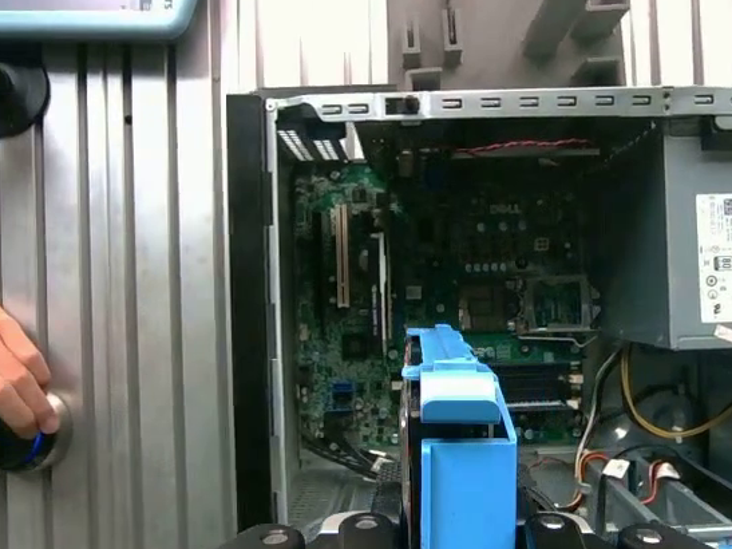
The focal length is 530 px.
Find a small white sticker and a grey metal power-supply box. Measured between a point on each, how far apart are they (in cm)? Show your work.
Small white sticker: pixel (727, 334), depth ≈ 31.8 cm
Grey metal power-supply box: pixel (705, 263), depth ≈ 31.9 cm
Gap in the image plane ≈ 4.5 cm
Depth gap = 31.9 - 31.8 = 0.1 cm
Distance = sqrt(gap in the image plane^2 + depth gap^2) = sqrt(4.5^2 + 0.1^2) = 4.5 cm
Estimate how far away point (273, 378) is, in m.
0.303
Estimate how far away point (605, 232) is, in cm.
41.5
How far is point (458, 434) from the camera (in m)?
0.114
